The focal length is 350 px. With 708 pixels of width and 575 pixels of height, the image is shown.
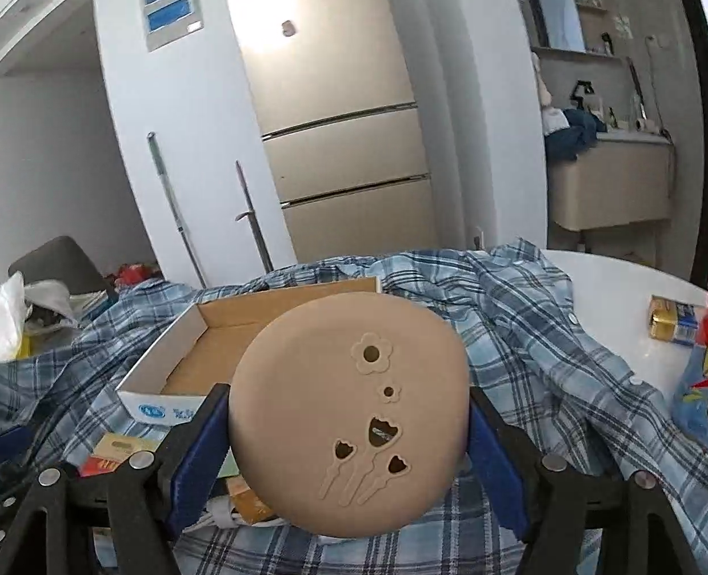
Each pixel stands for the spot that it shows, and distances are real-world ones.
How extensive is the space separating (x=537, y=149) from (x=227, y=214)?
1466 millimetres

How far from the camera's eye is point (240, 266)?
1.82 metres

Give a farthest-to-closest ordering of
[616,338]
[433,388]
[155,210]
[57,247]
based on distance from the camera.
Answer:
[155,210], [57,247], [616,338], [433,388]

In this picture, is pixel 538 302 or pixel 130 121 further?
pixel 130 121

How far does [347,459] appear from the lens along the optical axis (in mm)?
89

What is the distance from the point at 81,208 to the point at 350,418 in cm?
343.8

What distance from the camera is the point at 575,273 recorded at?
385mm

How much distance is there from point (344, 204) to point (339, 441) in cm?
113.2

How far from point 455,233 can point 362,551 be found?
173.8 cm

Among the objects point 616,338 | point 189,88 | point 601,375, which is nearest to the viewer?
point 601,375

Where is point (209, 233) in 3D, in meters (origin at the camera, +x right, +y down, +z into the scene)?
(-0.762, -0.291, 1.736)

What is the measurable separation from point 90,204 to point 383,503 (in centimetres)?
353.9

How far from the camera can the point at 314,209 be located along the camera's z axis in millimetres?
1185

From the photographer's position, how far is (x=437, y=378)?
0.10 metres

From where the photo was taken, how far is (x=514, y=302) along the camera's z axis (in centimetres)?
28.8

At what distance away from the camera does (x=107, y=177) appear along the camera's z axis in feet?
8.98

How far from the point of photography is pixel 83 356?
355 mm

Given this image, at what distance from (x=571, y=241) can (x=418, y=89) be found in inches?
45.68

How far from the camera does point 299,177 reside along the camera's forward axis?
1.14 metres

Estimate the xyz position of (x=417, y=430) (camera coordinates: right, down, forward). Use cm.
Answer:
(1.8, 4.0, 9.3)

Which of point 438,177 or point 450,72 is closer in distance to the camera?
point 450,72

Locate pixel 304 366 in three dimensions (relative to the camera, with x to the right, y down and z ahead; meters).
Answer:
(-0.014, 0.023, 0.100)

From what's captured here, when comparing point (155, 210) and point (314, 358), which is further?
point (155, 210)
